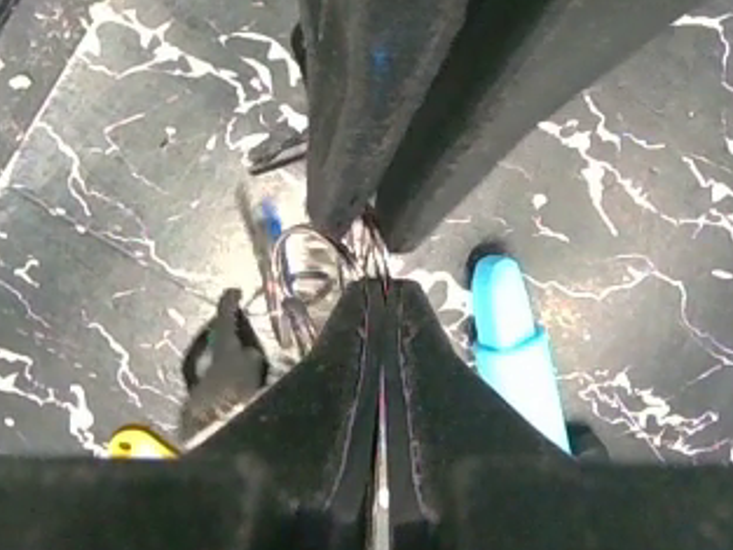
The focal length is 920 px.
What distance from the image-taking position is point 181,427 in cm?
41.6

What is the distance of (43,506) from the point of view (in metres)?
0.034

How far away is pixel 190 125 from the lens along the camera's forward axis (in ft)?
1.228

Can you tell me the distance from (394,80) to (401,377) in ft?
0.122

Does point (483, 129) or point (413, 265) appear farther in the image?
point (413, 265)

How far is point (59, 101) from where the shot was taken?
0.367m

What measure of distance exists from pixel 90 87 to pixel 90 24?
0.025 m

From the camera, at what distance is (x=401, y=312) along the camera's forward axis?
125 mm

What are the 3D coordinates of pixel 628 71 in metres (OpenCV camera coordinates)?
(0.112, -0.087, 0.382)

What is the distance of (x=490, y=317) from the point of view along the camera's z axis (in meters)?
0.388

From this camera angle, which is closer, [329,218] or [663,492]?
[663,492]

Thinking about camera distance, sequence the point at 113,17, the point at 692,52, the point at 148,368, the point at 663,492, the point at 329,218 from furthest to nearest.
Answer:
the point at 148,368 → the point at 692,52 → the point at 113,17 → the point at 329,218 → the point at 663,492

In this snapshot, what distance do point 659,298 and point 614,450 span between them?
78 mm

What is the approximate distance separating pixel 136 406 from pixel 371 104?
0.322 m

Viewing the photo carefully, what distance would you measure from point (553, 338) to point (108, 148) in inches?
8.32

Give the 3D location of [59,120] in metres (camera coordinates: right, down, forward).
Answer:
(-0.124, -0.063, 0.370)

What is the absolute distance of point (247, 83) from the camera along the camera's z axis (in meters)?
0.371

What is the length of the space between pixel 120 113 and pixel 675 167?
23.9 cm

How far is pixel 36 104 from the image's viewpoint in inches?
14.52

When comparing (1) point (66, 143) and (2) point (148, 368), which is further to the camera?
(2) point (148, 368)

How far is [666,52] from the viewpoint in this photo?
0.381 meters

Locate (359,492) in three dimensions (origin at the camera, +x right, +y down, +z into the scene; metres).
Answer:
(0.000, 0.016, 0.071)

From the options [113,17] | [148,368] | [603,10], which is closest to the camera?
[603,10]
